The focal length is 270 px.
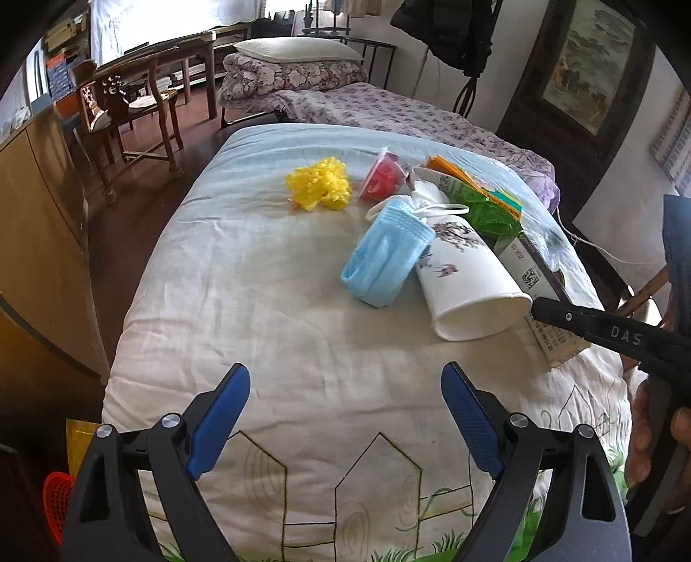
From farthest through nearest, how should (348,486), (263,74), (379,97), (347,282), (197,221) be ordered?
(379,97) → (263,74) → (197,221) → (347,282) → (348,486)

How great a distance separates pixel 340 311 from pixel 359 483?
0.103 metres

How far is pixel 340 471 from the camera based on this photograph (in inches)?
4.47

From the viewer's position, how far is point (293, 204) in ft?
0.712

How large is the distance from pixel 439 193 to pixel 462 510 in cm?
23.7

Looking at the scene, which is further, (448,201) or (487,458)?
(448,201)

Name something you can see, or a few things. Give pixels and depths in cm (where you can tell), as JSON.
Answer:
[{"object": "blue face mask", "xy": [384, 255], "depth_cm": 15.7}, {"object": "yellow plastic wad", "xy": [320, 183], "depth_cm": 19.1}, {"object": "paper cup", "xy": [466, 281], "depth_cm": 14.7}, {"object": "pale quilt", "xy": [267, 303], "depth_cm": 16.2}, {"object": "wooden cabinet", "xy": [38, 241]}]

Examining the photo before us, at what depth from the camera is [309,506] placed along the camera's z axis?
101 mm

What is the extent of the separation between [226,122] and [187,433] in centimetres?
190.8

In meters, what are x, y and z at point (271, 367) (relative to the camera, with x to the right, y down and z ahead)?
(-0.042, 0.041, 0.140)

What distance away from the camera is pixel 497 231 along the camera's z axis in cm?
20.7

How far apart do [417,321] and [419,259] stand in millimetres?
42

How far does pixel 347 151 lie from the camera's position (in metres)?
0.276

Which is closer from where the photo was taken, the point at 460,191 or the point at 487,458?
the point at 487,458

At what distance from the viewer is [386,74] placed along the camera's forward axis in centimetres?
139.5

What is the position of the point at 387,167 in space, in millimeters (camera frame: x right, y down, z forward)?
(34, -107, 206)

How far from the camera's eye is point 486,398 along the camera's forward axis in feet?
0.260

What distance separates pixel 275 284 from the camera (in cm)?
17.1
